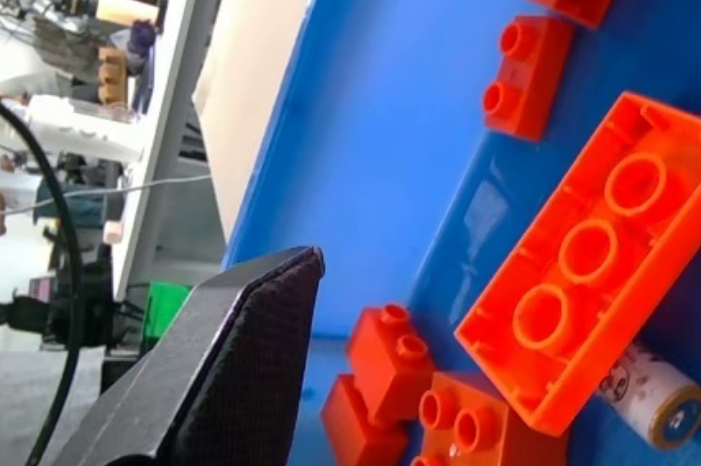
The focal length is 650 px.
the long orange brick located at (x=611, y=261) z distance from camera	5in.
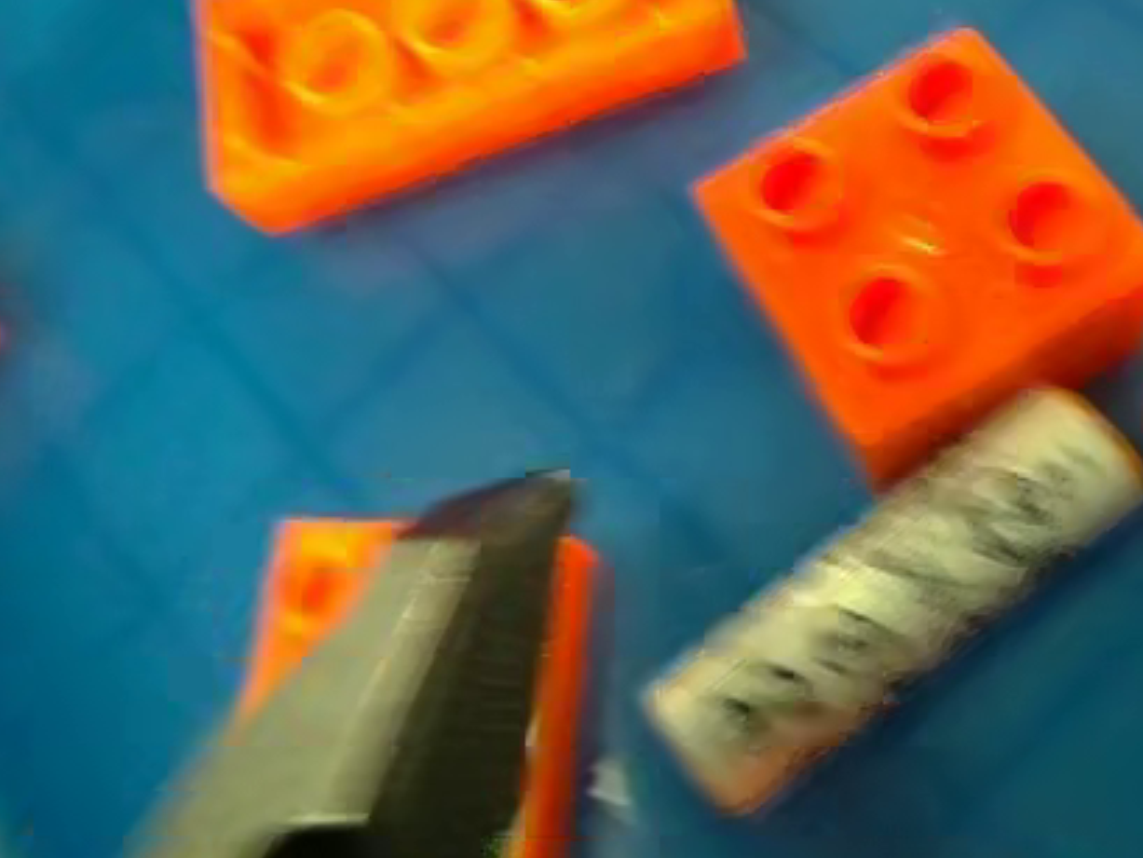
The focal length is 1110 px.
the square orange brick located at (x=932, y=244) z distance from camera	4in.
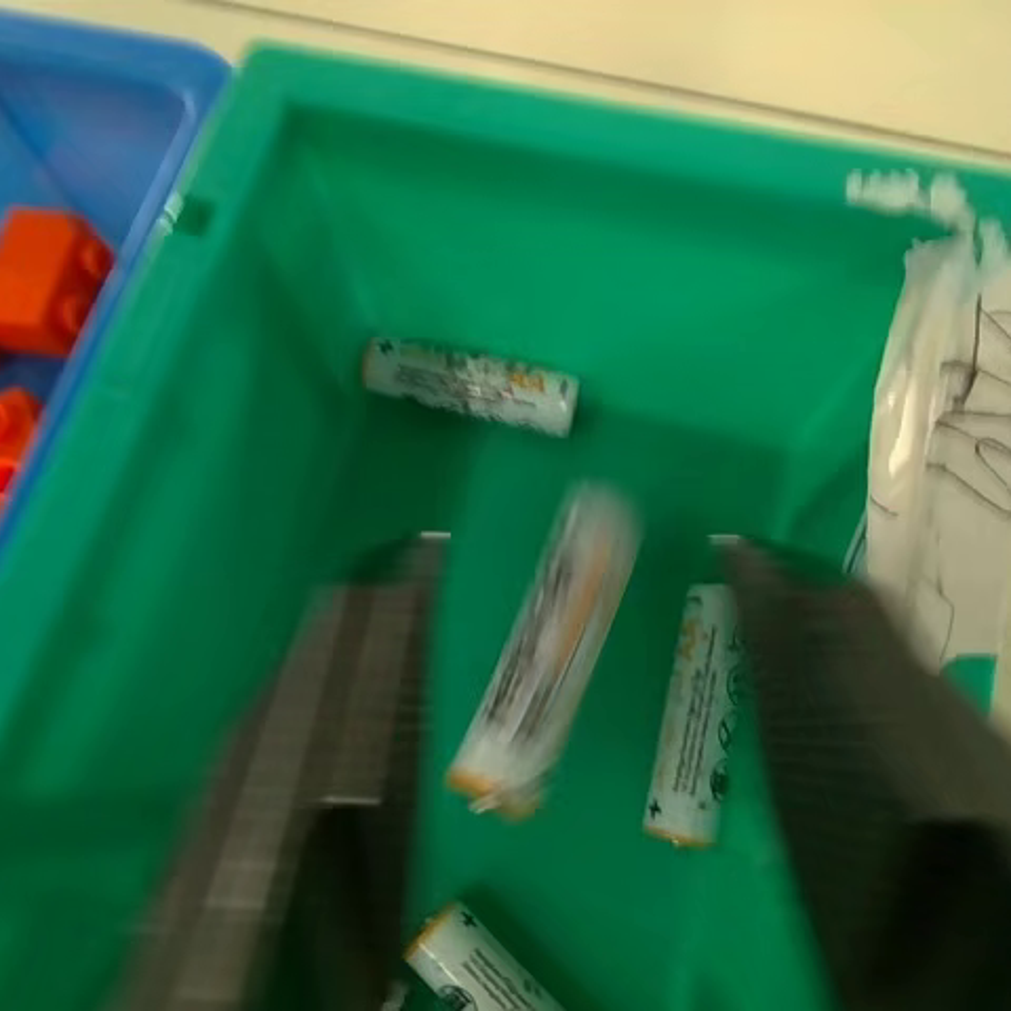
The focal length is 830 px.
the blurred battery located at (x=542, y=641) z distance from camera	6in.
